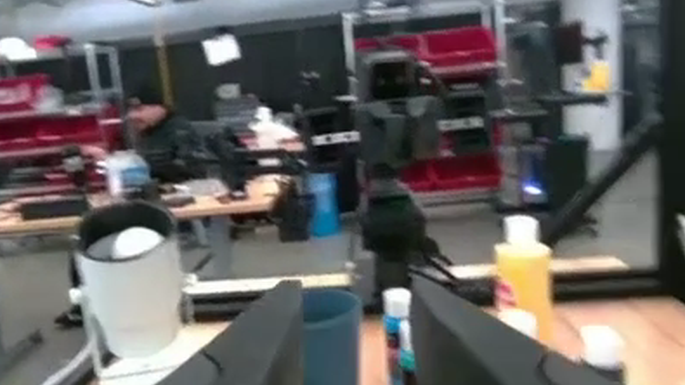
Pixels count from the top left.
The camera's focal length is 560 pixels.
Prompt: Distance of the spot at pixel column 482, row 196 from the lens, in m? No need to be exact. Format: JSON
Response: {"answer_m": 4.53}

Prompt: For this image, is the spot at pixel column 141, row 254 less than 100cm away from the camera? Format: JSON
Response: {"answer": true}

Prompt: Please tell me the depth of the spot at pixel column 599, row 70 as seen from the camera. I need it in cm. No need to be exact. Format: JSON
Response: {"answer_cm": 390}

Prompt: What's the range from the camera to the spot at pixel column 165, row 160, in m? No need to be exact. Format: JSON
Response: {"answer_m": 2.36}

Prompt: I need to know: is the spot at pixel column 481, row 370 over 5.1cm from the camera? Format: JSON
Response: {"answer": true}

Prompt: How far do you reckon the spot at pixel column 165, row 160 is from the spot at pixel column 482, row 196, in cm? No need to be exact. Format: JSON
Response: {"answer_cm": 286}

